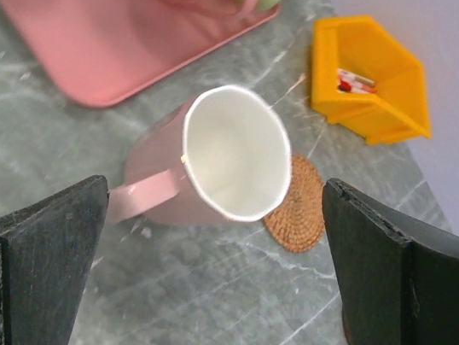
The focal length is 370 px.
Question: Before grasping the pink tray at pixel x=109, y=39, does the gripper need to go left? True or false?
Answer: True

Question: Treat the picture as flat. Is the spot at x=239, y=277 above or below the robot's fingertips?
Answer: In the picture, the spot at x=239, y=277 is below the robot's fingertips.

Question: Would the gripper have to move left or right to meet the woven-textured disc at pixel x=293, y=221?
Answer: right

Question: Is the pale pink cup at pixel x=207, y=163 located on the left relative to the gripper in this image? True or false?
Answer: True

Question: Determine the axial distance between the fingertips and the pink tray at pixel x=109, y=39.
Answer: The pink tray at pixel x=109, y=39: 7.0 in.

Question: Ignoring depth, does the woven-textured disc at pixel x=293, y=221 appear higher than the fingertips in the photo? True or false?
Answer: False.

